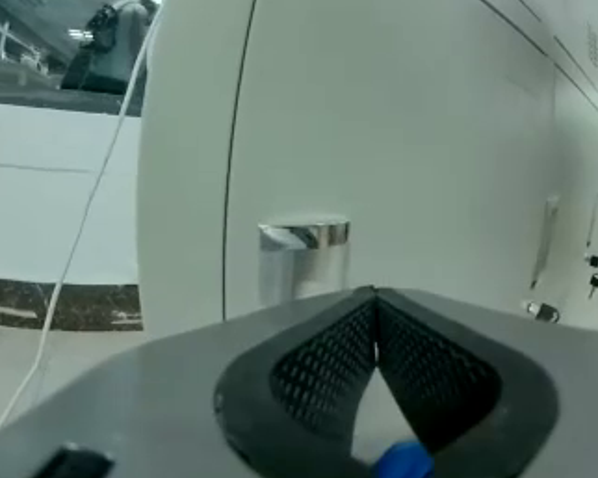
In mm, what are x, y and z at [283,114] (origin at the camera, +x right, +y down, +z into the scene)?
(-7, -46, 100)

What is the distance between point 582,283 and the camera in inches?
16.71

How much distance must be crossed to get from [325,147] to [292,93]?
0.026 metres

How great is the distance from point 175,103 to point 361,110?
0.074m

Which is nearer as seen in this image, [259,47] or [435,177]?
[259,47]

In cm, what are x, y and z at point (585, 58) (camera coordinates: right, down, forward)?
(39.5, -22.6, 20.1)

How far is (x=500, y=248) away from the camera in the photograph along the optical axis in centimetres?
19.8

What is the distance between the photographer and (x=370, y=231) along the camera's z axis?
5.30 inches

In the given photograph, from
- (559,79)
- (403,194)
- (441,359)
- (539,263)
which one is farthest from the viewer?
(539,263)

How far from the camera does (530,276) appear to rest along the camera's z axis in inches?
9.77

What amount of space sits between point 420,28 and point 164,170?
135 millimetres

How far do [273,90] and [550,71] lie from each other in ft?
0.920

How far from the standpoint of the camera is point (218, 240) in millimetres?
108

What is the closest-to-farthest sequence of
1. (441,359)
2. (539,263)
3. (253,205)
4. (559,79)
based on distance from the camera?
(441,359), (253,205), (559,79), (539,263)

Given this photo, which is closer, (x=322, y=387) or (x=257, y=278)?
(x=322, y=387)

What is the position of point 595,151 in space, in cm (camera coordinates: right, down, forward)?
(48.0, -10.7, 28.4)

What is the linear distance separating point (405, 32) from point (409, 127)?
0.049 m

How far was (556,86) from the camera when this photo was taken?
177 millimetres

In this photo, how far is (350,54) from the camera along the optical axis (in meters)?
0.099

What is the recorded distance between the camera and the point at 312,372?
0.086 metres

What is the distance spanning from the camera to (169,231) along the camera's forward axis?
101 mm

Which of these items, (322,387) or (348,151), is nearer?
(322,387)

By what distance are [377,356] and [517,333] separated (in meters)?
0.058
